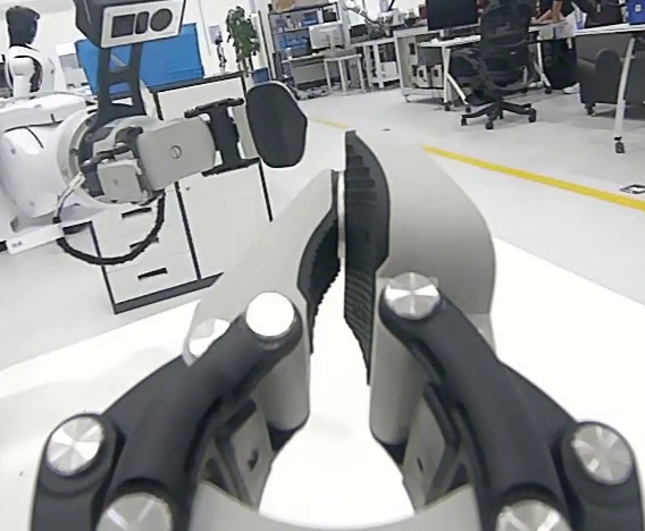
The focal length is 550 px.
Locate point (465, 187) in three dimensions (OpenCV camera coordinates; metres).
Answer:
(0.844, -0.465, 3.121)

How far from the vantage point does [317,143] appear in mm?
4573

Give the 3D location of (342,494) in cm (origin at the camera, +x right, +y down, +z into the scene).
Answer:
(1.4, 14.7, 38.1)

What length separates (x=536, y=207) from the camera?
104.90 inches

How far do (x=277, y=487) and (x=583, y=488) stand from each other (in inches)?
13.86

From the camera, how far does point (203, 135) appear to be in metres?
0.363

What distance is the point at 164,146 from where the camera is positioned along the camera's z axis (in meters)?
0.351

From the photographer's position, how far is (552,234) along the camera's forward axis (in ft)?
7.726

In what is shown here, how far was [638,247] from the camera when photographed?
6.808ft

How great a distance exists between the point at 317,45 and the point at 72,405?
6.566 metres

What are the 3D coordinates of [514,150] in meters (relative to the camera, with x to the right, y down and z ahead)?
(1.325, -0.791, 3.595)

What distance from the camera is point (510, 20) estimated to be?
4411mm

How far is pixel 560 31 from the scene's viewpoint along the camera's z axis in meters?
4.765

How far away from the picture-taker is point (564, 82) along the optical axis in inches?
205.21
